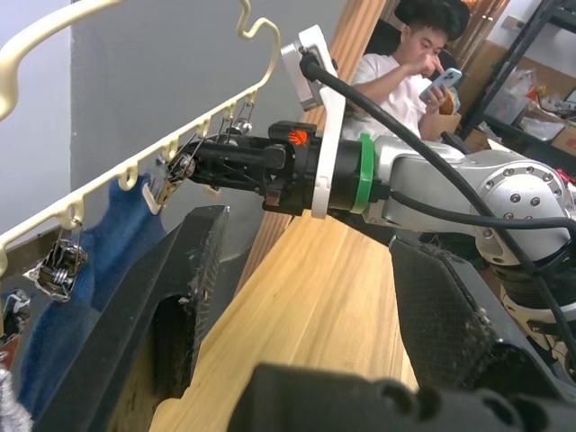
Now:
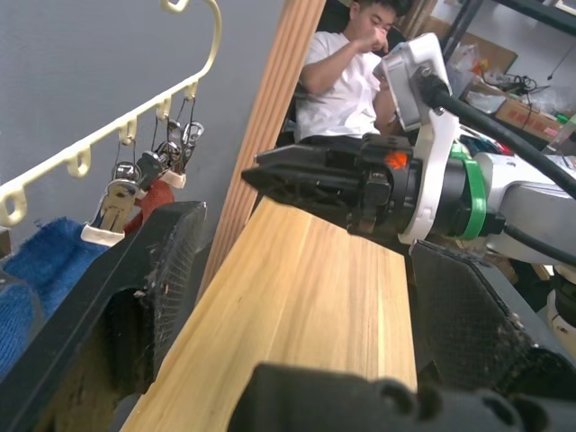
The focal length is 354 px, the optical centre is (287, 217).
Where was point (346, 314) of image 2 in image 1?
[374, 321]
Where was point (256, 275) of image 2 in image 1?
[292, 276]
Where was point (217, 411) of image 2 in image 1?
hidden
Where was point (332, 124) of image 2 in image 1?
hidden
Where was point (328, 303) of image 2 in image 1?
[358, 309]
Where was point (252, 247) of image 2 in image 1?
[289, 251]
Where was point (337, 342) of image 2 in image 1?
[362, 345]
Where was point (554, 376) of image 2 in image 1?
on the gripper
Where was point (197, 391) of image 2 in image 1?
[230, 371]
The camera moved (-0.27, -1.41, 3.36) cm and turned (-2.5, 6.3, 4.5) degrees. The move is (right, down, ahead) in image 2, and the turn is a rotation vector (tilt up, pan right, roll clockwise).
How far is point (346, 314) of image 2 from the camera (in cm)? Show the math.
Match in image 1: (374, 321)
Lens distortion: small
Corrected for the turn = (374, 321) rotated by (2.5, -6.3, -4.5) degrees = (340, 297)
Disparity in y = 297 - 314 = -17 px
Pixels from centre = 297 - 217 = 80 px
Depth = (focal length * move down - pixels from centre * move ahead) / disparity = (354 * (-1.41) - 80 * 3.36) / (-17) = (-499.14 - 268.8) / (-17) = -767.94 / (-17) = 45.2 cm
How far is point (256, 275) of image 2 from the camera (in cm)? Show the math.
Match in image 1: (292, 276)
Lens distortion: small
Corrected for the turn = (292, 276) rotated by (2.5, -6.3, -4.5) degrees = (257, 261)
Disparity in y = 261 - 275 = -14 px
Pixels from centre = 261 - 217 = 44 px
Depth = (focal length * move down - pixels from centre * move ahead) / disparity = (354 * (-1.41) - 44 * 3.36) / (-14) = (-499.14 - 147.84) / (-14) = -646.98 / (-14) = 46.2 cm
